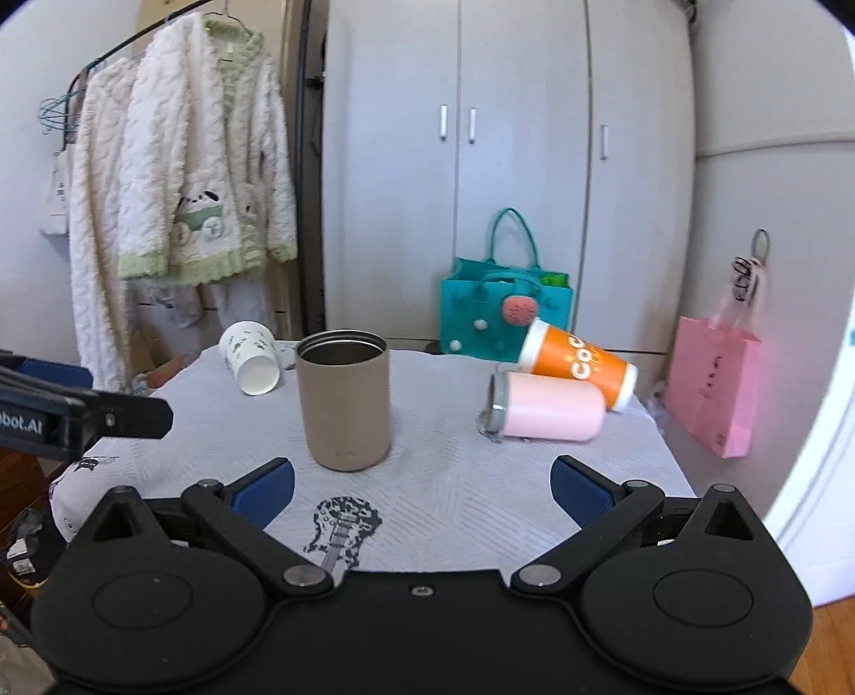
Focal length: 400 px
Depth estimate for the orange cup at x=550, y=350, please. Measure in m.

0.429 m.

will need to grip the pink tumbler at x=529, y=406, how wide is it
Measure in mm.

59 mm.

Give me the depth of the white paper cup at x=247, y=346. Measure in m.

0.430 m.

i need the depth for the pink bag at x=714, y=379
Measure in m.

0.740 m.

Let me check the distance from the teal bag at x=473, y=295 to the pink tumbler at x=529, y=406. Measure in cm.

53.9 cm.

